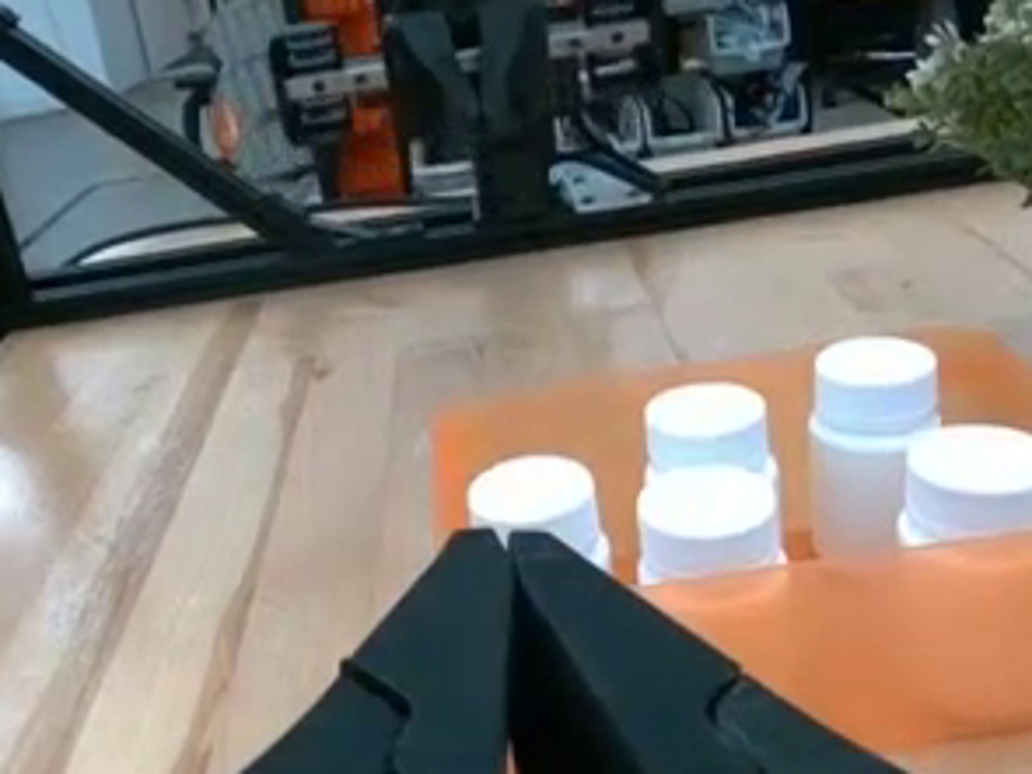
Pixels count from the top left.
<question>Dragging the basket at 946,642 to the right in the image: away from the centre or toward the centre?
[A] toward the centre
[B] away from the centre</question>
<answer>[B] away from the centre</answer>
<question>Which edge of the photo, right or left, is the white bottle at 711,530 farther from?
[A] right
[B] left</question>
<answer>[B] left</answer>
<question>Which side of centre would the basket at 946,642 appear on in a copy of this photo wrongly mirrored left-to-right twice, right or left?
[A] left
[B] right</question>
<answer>[B] right</answer>
